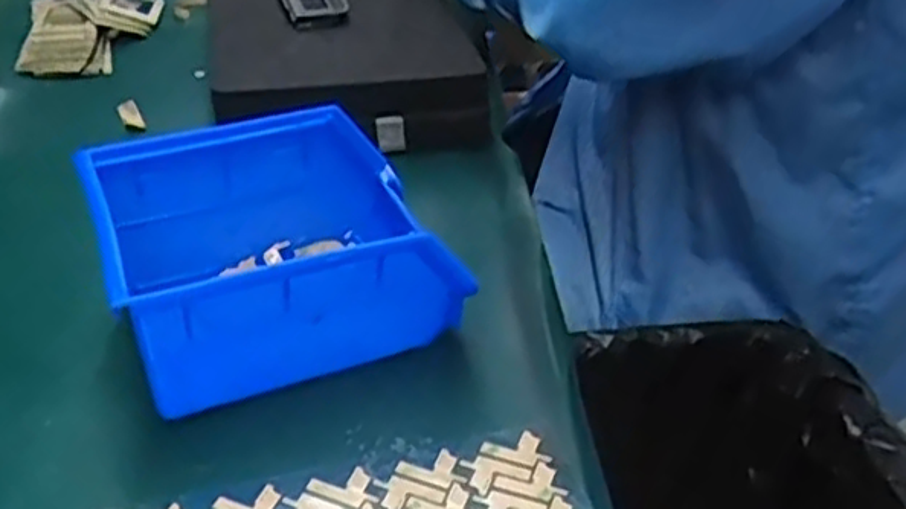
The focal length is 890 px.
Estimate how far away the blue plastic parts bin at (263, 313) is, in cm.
38.4
